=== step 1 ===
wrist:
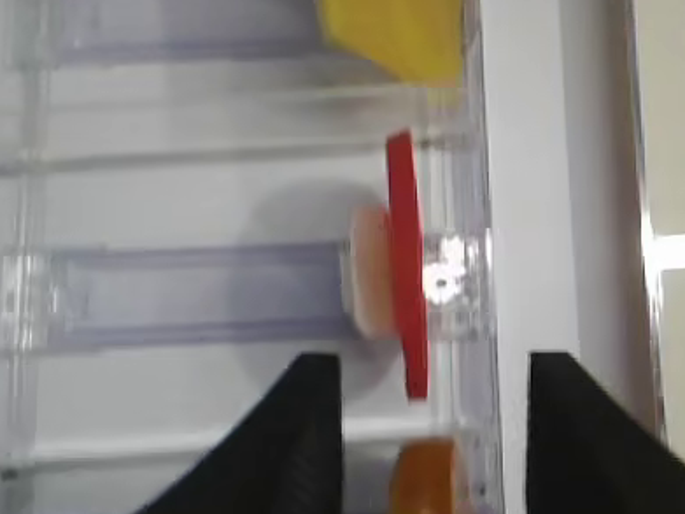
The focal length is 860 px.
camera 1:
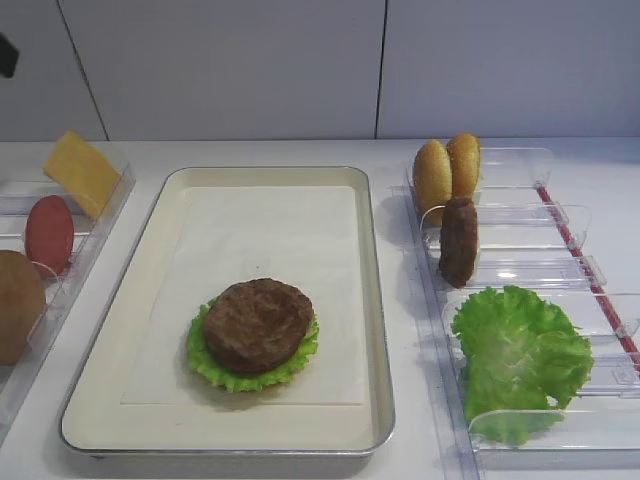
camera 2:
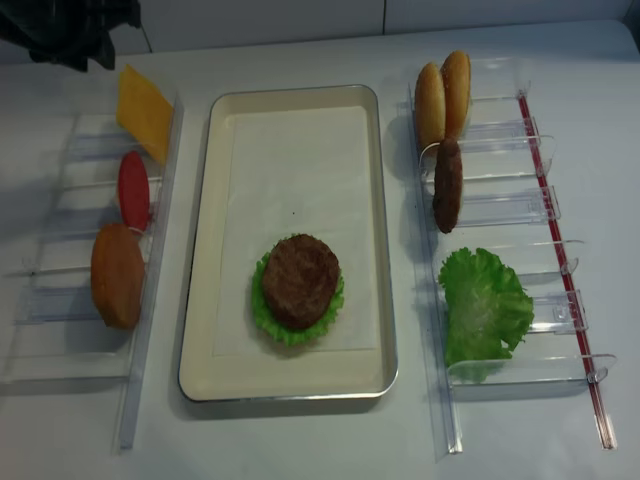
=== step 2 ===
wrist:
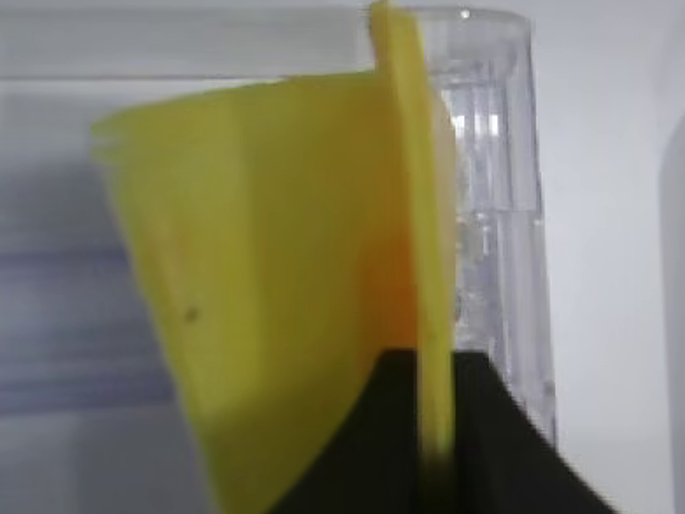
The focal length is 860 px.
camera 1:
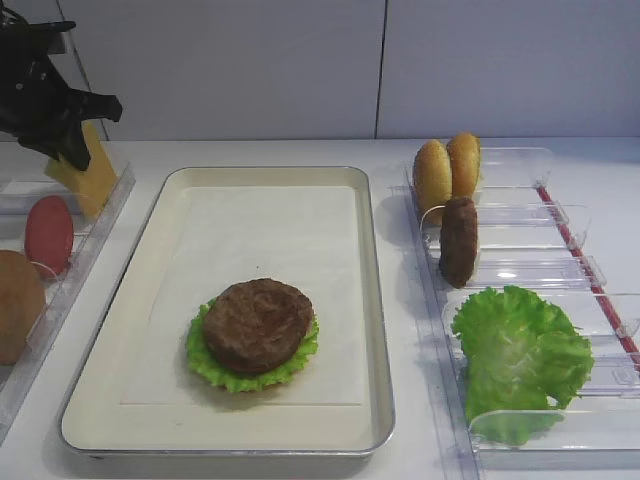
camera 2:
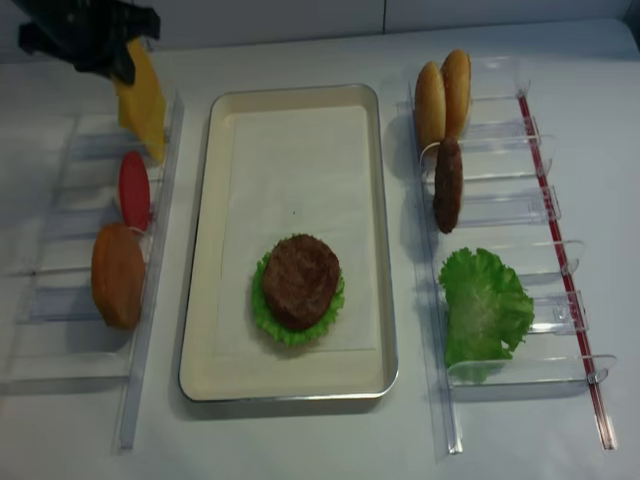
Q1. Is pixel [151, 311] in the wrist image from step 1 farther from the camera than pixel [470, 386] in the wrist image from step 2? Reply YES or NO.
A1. YES

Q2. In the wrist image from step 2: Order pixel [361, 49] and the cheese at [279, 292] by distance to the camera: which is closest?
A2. the cheese at [279, 292]

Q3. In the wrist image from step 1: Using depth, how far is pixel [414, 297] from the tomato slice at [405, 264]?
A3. around 0.4 inches

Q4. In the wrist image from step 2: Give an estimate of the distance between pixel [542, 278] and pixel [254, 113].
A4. around 3.8 inches

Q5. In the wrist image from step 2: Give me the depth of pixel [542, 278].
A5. around 7.4 inches

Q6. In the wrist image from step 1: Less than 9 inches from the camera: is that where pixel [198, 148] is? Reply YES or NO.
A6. NO

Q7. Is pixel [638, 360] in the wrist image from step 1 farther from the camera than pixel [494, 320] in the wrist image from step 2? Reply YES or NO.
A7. YES

